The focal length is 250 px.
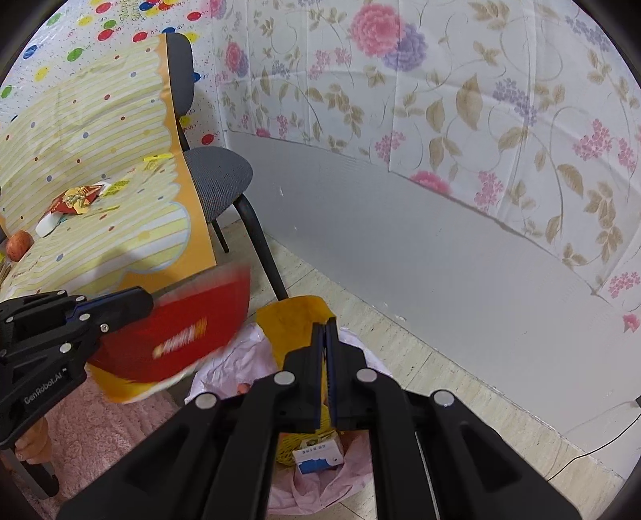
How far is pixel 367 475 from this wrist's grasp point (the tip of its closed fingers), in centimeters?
20.6

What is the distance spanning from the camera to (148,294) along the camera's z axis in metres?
0.127

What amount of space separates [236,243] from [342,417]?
3.151ft

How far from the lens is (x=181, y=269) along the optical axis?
24.9 centimetres

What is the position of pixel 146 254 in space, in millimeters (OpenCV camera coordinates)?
(-186, -17, 218)

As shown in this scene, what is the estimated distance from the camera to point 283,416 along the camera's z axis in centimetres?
6.7

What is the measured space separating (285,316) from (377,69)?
41.7 cm

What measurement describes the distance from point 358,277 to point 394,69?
1.705 feet

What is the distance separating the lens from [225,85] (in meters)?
0.604

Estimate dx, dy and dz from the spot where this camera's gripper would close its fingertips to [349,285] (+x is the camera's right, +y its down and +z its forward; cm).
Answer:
(8.7, 1.1, 60.2)

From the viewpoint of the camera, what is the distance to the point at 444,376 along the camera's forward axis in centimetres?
54.1

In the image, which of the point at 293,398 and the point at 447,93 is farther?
the point at 447,93

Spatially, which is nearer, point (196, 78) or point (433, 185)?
point (433, 185)

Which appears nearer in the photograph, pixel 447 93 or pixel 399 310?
pixel 447 93

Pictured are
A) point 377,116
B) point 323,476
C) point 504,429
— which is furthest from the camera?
point 504,429

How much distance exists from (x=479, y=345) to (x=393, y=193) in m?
0.392

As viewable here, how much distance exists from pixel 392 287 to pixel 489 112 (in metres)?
0.454

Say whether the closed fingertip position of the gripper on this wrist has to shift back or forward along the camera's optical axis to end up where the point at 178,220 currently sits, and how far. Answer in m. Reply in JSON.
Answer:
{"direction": "forward", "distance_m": 0.106}

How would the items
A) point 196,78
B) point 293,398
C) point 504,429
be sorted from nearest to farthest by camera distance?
1. point 293,398
2. point 504,429
3. point 196,78

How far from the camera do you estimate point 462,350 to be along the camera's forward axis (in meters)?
0.510

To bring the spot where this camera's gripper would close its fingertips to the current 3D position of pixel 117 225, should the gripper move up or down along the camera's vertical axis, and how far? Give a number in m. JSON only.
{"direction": "up", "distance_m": 0.094}

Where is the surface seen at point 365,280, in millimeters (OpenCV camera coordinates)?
(123, 29, 662)

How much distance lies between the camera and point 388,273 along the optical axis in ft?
1.888

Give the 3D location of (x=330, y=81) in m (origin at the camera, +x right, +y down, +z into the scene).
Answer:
(0.020, -0.372, 0.382)

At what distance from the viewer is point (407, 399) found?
6.9 cm

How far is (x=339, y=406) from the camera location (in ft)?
0.228

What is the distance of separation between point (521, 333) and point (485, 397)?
9.59 inches
